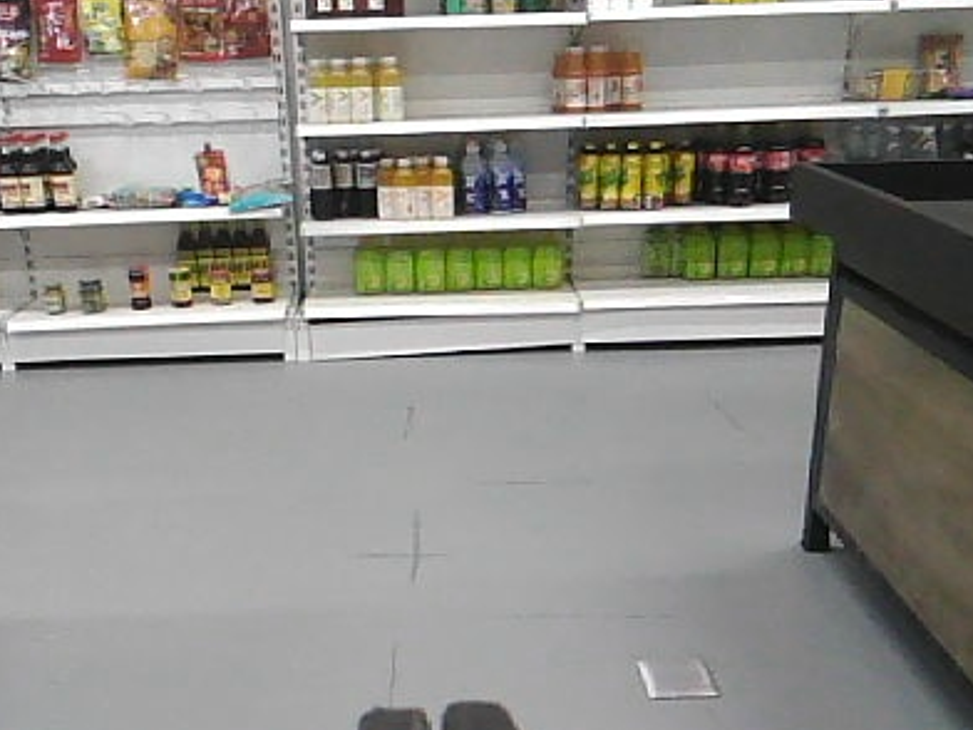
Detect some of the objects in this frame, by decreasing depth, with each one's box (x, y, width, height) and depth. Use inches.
1. green jar: [444, 246, 33, 47], 161.1 in
2. green jar: [355, 246, 32, 49], 160.7 in
3. green jar: [501, 243, 33, 48], 160.7 in
4. green bottle: [683, 226, 34, 55], 160.3 in
5. green bottle: [717, 223, 33, 58], 160.2 in
6. white shelf: [578, 278, 251, 35], 159.7 in
7. white shelf: [5, 295, 283, 40], 158.0 in
8. white shelf: [303, 286, 278, 34], 157.7 in

